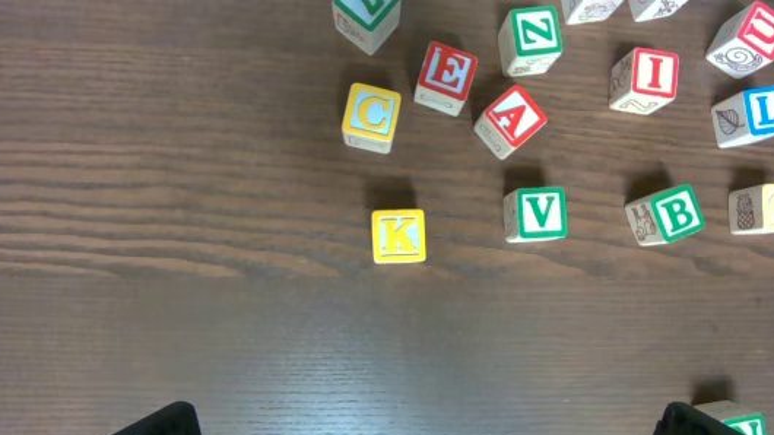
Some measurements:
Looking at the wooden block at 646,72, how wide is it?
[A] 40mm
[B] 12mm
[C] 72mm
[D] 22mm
[A]
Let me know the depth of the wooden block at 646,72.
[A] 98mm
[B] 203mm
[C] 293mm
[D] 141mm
[C]
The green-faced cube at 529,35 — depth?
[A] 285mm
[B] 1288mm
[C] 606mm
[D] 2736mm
[A]
